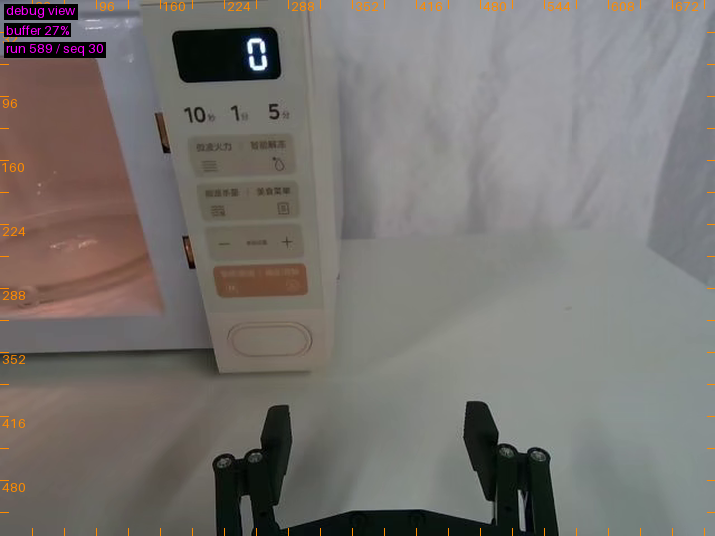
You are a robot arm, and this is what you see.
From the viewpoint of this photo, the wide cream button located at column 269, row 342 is 301 millimeters away.
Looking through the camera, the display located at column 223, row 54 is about 219 millimeters away.
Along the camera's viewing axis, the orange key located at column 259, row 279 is 278 millimeters out.
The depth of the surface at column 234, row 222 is 261 millimeters.
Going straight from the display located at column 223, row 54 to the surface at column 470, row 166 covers 442 millimeters.
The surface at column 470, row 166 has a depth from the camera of 600 millimeters.
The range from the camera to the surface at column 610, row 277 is 451 millimeters.
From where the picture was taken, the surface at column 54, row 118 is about 485 millimeters away.
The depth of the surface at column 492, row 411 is 292 millimeters.
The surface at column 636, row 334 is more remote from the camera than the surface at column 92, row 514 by 131 millimeters.
